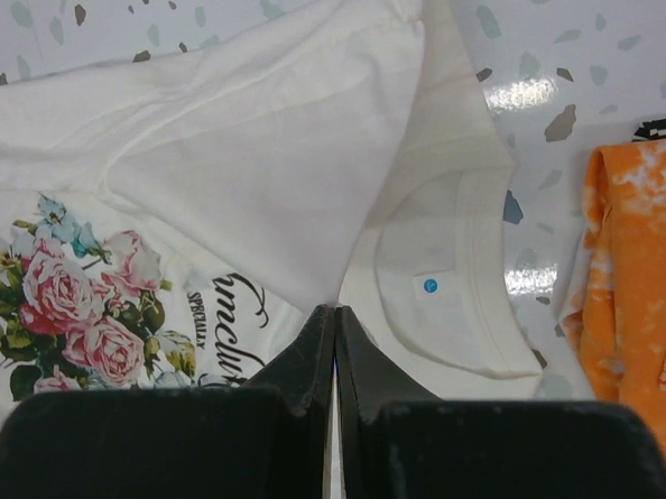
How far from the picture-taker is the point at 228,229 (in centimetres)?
25.9

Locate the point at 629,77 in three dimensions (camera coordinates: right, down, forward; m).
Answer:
(0.160, -0.092, 0.235)

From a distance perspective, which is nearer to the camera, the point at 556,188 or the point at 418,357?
the point at 556,188

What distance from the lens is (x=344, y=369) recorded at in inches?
3.65

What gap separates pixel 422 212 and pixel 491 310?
3.01 inches

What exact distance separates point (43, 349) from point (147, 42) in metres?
0.262

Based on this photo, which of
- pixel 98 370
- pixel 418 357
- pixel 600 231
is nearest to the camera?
pixel 600 231

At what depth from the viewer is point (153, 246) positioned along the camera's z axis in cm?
32.1

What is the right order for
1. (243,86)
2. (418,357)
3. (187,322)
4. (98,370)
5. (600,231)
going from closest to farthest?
(600,231), (243,86), (418,357), (187,322), (98,370)

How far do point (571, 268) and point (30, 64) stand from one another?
1.265 feet

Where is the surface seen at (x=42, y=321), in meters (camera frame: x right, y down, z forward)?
(-0.239, 0.059, 0.360)

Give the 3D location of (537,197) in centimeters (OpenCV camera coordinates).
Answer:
(12.0, -3.0, 25.8)

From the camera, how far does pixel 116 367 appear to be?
35.4 centimetres

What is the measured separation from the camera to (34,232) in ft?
1.123

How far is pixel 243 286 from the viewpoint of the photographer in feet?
1.025

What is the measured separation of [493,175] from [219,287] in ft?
0.652

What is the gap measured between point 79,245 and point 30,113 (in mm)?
97

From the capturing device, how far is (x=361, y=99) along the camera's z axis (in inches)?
9.66

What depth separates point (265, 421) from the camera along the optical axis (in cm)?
3.6

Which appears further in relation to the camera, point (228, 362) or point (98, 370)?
point (98, 370)

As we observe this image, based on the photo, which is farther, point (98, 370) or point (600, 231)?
point (98, 370)

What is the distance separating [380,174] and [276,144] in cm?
6.4

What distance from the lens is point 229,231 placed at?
0.259 m
